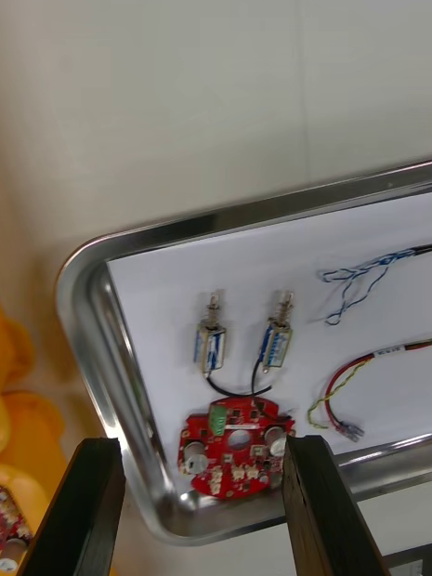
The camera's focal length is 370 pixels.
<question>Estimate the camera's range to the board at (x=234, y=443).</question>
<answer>288 mm</answer>
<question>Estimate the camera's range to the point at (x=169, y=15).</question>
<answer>177 mm</answer>
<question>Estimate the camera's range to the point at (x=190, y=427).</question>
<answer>273 mm</answer>
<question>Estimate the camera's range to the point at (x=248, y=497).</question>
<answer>303 mm</answer>
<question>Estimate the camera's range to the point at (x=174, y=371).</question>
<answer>256 mm</answer>
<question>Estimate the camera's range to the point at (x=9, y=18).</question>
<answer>166 mm</answer>
